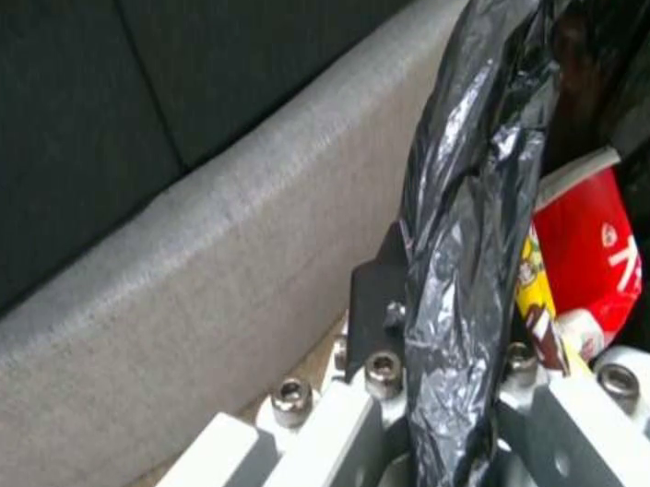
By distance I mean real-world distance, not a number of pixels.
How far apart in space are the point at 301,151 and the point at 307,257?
7.2 cm

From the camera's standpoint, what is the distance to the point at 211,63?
28.0 centimetres

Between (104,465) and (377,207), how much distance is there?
0.264 metres

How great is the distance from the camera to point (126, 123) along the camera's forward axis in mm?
264

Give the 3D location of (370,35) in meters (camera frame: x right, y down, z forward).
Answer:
(0.037, -0.124, 0.357)

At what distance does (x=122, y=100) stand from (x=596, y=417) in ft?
0.845

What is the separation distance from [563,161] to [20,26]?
0.255m

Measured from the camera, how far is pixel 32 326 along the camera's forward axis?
0.265m

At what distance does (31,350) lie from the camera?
0.263m

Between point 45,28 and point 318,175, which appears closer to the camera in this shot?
point 45,28

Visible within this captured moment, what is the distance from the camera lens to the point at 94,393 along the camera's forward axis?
29.6 cm

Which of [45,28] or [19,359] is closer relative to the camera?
[45,28]

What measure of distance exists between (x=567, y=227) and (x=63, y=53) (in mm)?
259

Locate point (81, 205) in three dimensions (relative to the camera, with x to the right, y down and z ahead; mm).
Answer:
(-138, -16, 266)

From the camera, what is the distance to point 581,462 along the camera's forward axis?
0.229 feet

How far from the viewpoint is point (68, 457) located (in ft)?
1.013

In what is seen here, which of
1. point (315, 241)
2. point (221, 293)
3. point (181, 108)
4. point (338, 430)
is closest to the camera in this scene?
point (338, 430)

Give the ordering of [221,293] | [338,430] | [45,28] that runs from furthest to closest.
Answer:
[221,293] → [45,28] → [338,430]

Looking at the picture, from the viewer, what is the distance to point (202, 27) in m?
0.267

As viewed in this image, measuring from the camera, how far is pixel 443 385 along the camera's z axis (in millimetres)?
87

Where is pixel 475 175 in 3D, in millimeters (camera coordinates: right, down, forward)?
(33, -11, 94)

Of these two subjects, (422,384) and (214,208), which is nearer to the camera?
(422,384)
